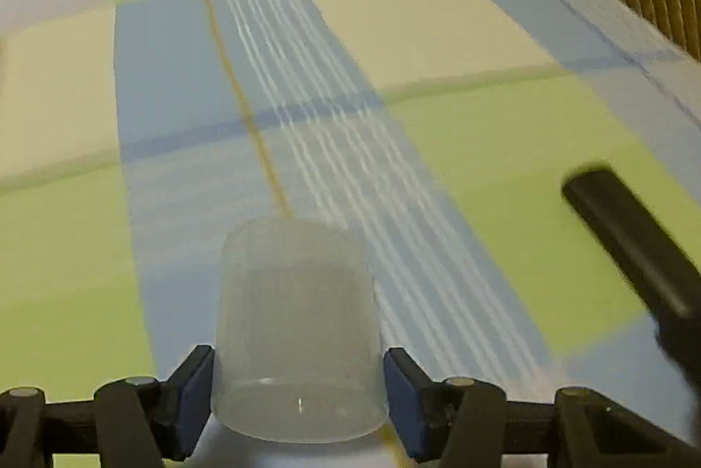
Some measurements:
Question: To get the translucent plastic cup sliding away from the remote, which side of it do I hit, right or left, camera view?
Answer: Right.

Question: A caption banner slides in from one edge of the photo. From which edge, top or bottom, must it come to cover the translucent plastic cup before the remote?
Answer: Bottom.

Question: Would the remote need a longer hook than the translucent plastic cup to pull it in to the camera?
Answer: Yes.

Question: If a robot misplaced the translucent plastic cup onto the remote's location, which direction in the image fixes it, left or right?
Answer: Left.

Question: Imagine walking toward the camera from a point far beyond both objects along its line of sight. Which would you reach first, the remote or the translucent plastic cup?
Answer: The remote.

